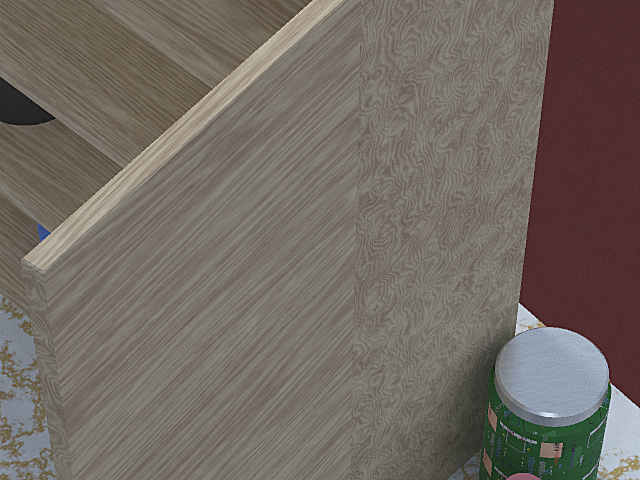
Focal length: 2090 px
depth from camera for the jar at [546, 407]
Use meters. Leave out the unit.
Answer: 1.45
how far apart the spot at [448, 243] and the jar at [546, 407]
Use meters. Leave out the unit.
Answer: 0.17
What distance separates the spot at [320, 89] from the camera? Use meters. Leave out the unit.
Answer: 1.11
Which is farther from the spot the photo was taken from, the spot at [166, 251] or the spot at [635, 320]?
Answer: spot at [635, 320]
